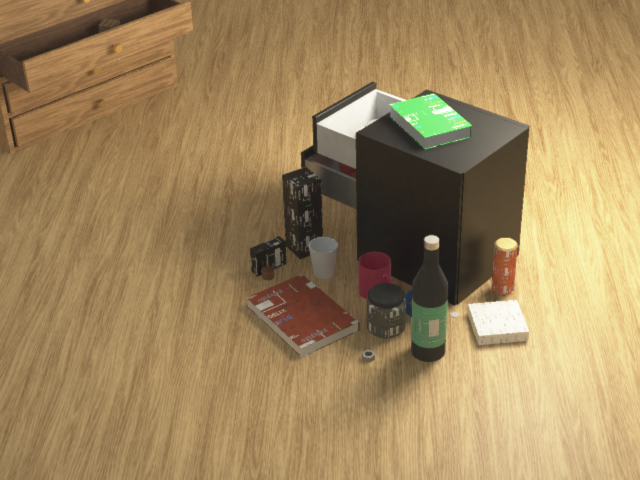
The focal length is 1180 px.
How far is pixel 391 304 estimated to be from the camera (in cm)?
262.1

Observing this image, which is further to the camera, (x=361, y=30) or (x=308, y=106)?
(x=361, y=30)

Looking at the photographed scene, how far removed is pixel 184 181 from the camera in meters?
3.260

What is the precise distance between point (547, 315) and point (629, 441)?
1.396ft

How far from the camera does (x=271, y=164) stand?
3.323 m

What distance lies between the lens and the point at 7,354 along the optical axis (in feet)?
8.749

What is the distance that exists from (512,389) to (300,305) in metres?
0.532

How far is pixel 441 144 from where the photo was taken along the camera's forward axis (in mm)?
2669

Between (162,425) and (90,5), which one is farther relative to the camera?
(90,5)

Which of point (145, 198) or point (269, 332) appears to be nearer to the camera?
point (269, 332)

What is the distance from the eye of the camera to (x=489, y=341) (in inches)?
104.12

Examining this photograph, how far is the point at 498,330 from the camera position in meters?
2.646

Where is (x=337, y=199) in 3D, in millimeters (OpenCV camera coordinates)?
(43, -100, 2913)

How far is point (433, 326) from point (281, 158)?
96.8cm

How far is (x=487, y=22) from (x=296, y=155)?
3.547ft

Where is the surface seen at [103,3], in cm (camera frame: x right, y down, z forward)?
(-62.2, -67.9, 340.3)

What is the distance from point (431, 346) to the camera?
8.467ft
